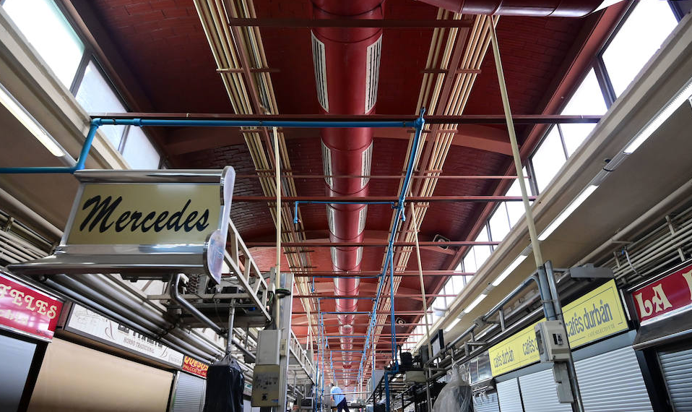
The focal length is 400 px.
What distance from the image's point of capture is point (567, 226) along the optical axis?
5273 millimetres

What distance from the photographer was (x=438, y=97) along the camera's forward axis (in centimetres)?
535

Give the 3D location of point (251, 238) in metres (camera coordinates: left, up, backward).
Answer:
(2.53, -0.86, -11.13)

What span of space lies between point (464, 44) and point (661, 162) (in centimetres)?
238

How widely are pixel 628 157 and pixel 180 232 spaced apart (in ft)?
13.3

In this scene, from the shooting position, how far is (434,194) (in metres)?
9.58

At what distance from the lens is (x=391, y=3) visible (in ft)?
18.4

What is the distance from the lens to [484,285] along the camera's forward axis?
27.0ft

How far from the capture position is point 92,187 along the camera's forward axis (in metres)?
2.89

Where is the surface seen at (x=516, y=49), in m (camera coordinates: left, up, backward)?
(-2.68, 2.45, -6.09)

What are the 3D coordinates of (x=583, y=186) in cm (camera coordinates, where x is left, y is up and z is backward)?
(-279, 23, -462)

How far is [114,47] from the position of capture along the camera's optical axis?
5922 millimetres

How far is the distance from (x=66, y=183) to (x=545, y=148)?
684cm

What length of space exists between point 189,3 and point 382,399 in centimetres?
1480

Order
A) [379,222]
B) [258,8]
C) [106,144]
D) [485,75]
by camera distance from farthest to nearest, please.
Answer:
1. [379,222]
2. [485,75]
3. [258,8]
4. [106,144]

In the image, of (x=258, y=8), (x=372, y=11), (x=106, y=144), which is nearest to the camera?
(x=372, y=11)

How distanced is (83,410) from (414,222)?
575 centimetres

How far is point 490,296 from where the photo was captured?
333 inches

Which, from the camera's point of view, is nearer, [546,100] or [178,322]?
[178,322]

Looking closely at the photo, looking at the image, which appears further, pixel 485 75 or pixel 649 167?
pixel 485 75

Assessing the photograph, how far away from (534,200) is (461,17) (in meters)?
3.29

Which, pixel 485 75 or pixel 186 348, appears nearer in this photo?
pixel 186 348

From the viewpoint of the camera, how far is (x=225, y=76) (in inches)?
191
